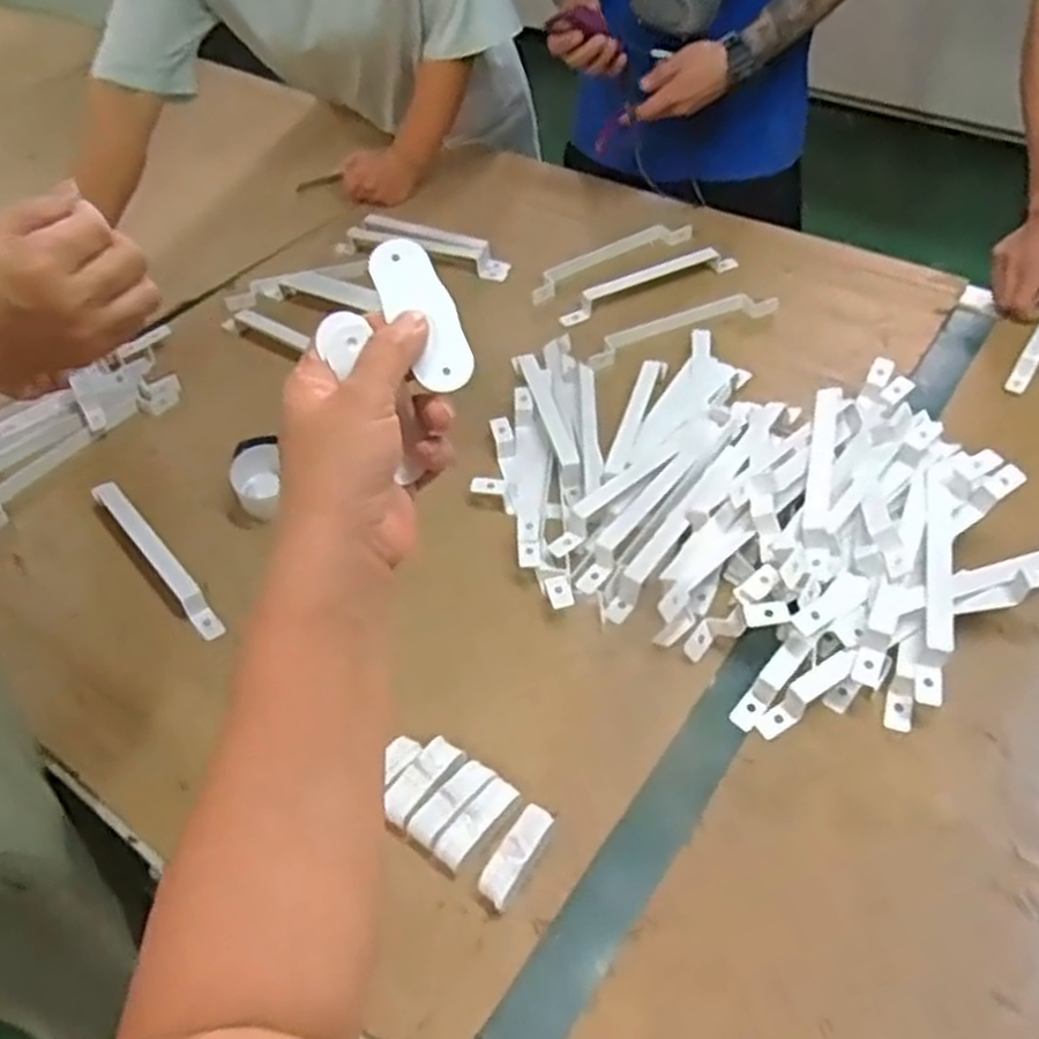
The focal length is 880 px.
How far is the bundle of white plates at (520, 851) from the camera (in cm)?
66.5
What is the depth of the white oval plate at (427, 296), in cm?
39.2
